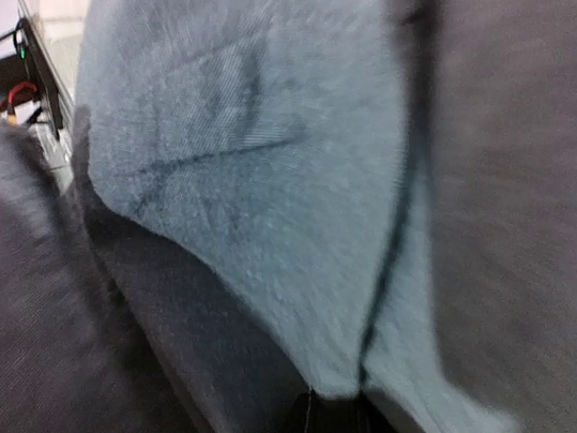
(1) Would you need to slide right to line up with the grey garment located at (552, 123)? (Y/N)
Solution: Y
